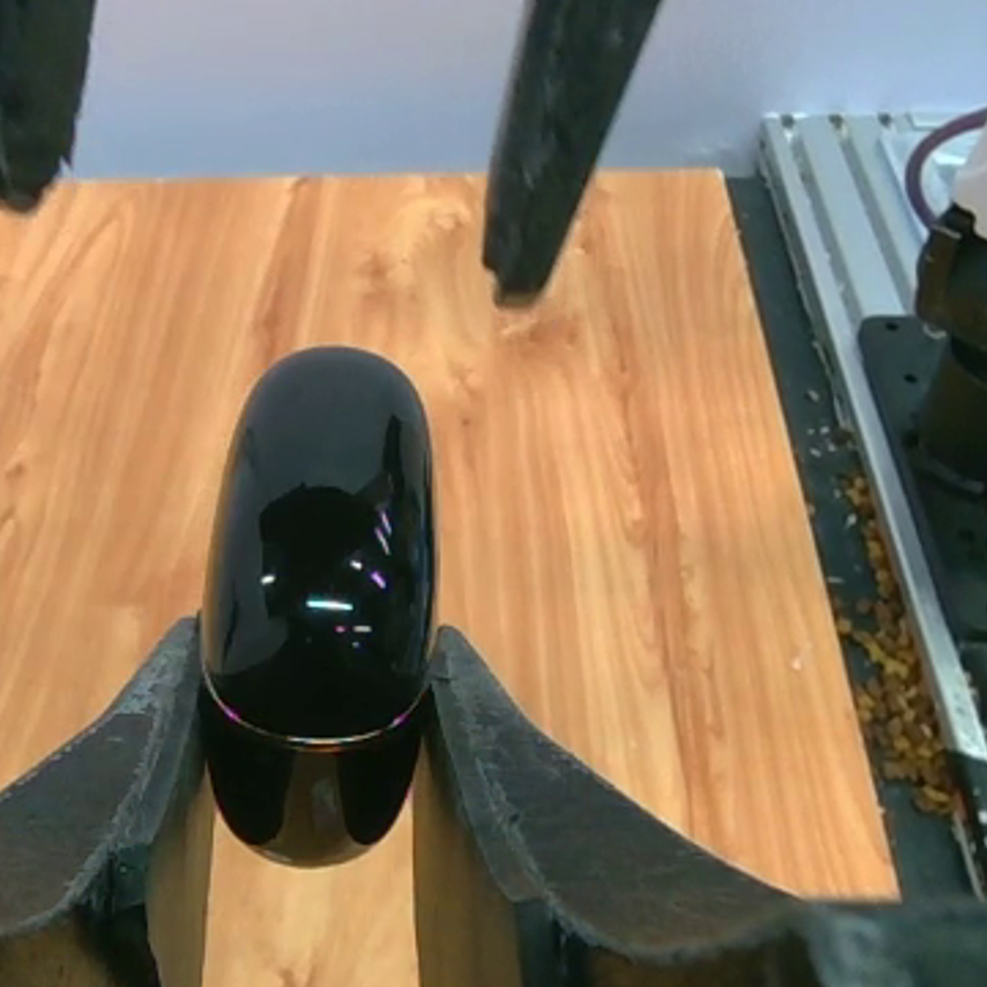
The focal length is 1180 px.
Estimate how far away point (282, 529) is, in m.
0.114
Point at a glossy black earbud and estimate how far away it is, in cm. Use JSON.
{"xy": [323, 570], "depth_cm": 11.0}
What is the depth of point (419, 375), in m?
0.605
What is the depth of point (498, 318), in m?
0.631
